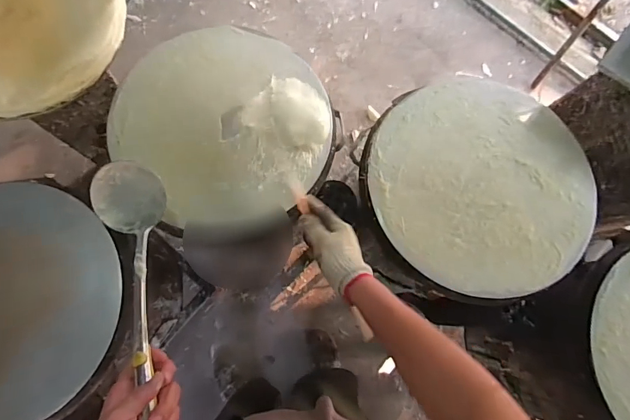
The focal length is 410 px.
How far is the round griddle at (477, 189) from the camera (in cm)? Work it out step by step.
Edge pixels: (359, 189), (597, 189)
Physical size: about 40.9 cm
Apparent size = 597 - 359 = 238 px
Depth = focal length * physical size / apparent size = 410 * 40.9 / 238 = 70.5 cm
